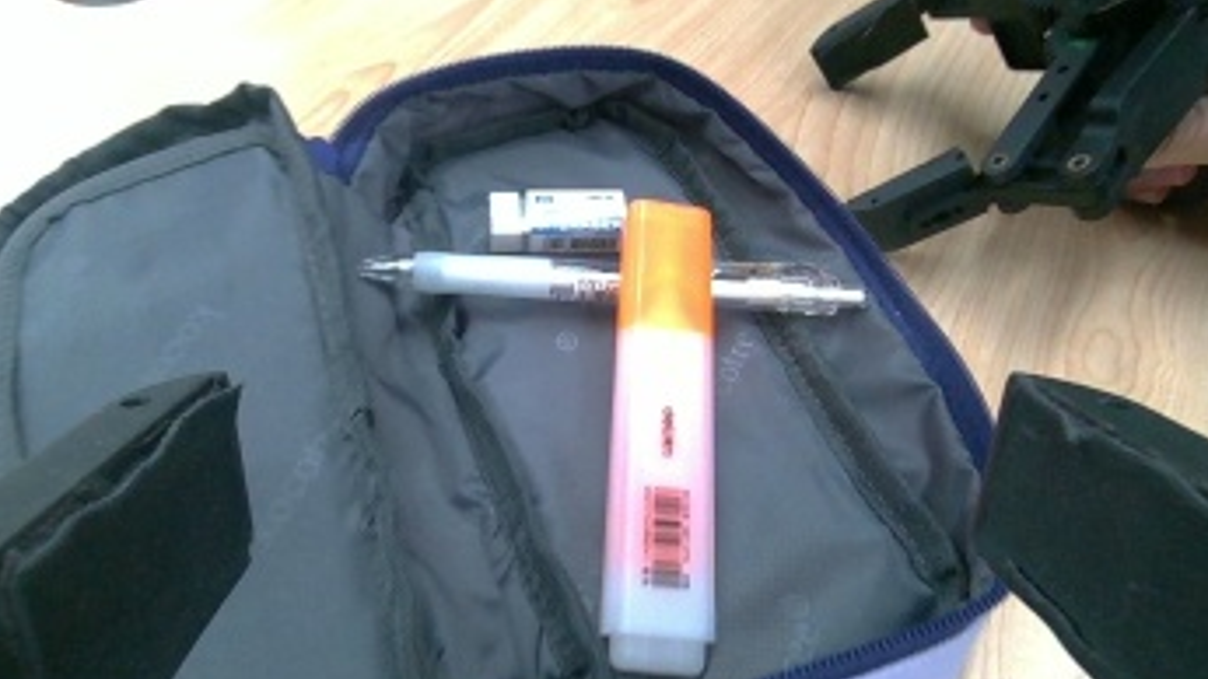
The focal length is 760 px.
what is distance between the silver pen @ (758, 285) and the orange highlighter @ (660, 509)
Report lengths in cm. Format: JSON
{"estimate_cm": 8.3}
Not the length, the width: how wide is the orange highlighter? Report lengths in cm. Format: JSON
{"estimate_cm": 2.3}
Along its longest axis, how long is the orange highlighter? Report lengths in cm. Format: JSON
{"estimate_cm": 12.1}
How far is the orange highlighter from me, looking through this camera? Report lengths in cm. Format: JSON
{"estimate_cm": 17.5}
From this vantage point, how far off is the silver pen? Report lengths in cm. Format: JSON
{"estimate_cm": 22.1}
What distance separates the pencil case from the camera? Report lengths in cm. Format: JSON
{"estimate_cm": 15.0}
